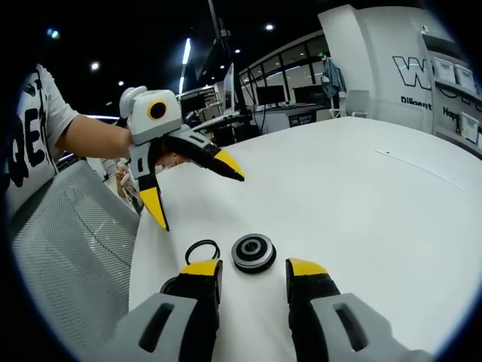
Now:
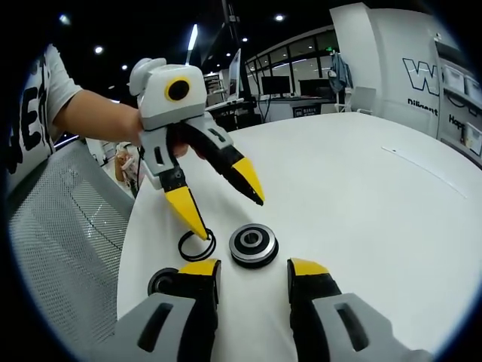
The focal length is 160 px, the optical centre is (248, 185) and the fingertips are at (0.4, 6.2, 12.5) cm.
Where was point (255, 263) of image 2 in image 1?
[255, 268]
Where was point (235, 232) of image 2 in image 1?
[236, 242]
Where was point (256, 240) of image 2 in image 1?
[255, 248]
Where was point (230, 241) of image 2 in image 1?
[232, 250]
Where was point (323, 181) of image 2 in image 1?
[317, 189]
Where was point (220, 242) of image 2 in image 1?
[223, 251]
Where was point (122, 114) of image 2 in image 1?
[115, 134]
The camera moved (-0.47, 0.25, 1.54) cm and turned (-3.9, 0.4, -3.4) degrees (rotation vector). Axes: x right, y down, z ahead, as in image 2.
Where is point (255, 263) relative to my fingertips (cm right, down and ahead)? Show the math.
In image 1: (255, 268)
Lens distortion: small
With the camera's turn undone = (255, 268) rotated by (3.9, -0.4, 3.4) degrees = (249, 255)
Disparity in y = 255 − 263 = -8 px, too small to triangulate
Depth ≈ 12.3 cm
Right of the camera ≈ 0.6 cm
Down from the camera ≈ 6.5 cm
Offset = (right, down, depth) − fingertips = (0.6, 6.5, 12.3) − (0.4, 6.2, 12.5) = (0.2, 0.3, -0.2) cm
Between the fingers? yes
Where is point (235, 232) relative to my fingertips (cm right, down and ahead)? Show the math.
In image 1: (236, 242)
Lens distortion: small
With the camera's turn undone = (236, 242) rotated by (3.9, -0.4, 3.4) degrees = (232, 229)
Disparity in x = 232 − 235 = -3 px, too small to triangulate
Depth ≈ 14.7 cm
Right of the camera ≈ -1.3 cm
Down from the camera ≈ 4.5 cm
Offset = (right, down, depth) − fingertips = (-1.3, 4.5, 14.7) − (0.4, 6.2, 12.5) = (-1.7, -1.7, 2.2) cm
Between the fingers? no
